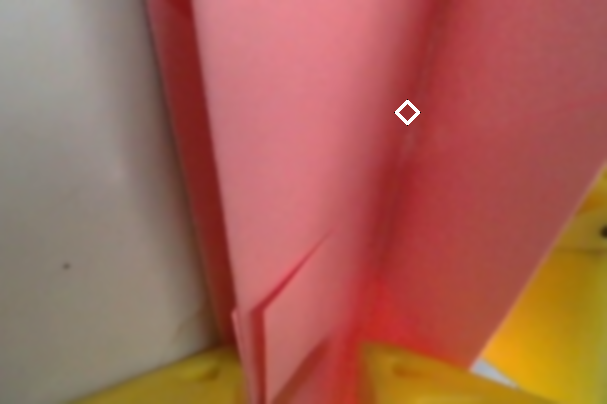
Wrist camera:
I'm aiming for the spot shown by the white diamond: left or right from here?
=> right
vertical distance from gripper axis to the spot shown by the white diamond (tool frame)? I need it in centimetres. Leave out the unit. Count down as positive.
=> -4.2
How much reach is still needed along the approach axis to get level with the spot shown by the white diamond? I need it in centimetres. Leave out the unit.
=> 1.2
